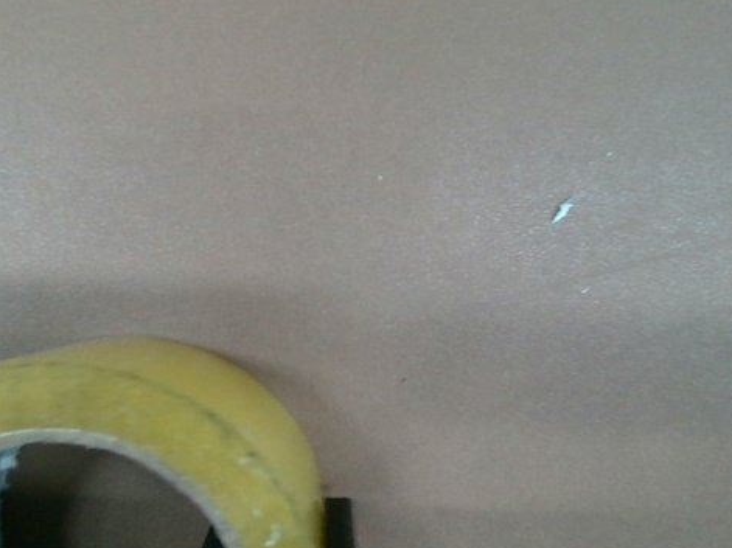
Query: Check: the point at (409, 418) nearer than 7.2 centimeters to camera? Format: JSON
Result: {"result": false}
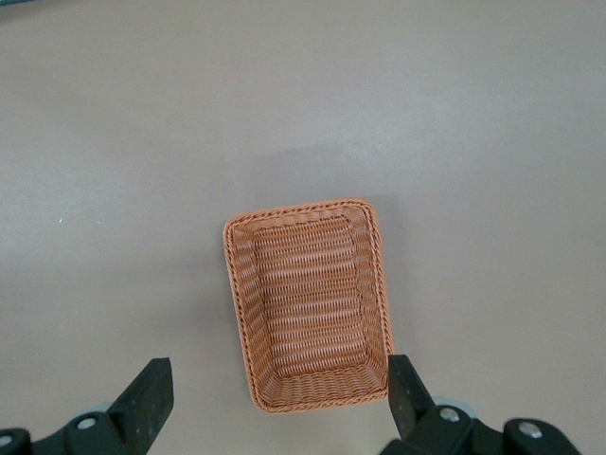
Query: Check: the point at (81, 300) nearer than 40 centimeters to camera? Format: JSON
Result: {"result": false}
